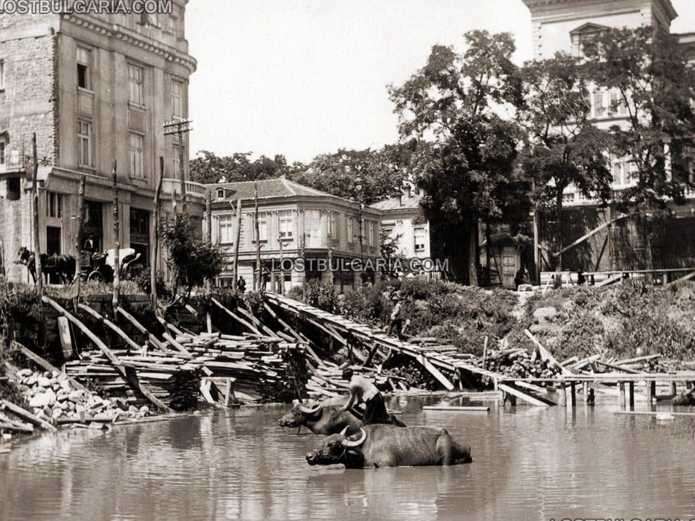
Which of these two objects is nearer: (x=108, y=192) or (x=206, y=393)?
(x=206, y=393)

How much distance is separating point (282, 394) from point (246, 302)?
26.5ft

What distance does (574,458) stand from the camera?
63.0 feet

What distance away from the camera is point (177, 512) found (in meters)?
13.9

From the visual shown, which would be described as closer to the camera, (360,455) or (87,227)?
(360,455)

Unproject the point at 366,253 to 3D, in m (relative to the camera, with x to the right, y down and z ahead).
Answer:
(1.26, -0.48, 68.62)

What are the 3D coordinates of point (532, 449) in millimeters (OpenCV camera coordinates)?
(3776, 3845, 20623)

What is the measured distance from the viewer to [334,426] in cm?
2221

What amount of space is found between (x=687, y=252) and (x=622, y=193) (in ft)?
20.5

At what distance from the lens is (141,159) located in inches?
2020

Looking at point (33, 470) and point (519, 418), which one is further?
point (519, 418)

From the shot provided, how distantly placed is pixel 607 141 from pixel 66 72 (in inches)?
1001

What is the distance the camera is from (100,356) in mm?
29300

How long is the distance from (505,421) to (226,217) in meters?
40.7

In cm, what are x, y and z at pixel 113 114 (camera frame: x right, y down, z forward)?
(-1123, -700, 4899)

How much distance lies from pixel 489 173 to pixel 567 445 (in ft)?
99.4

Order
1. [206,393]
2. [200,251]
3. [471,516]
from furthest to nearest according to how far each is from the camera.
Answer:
[200,251] > [206,393] > [471,516]

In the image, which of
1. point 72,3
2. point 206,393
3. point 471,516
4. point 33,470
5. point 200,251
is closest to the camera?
point 471,516

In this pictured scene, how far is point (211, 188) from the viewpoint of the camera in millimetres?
65578

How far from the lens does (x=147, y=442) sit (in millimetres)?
21882

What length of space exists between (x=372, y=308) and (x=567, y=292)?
9228 millimetres

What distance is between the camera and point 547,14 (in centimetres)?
6264

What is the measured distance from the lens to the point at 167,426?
82.5 ft
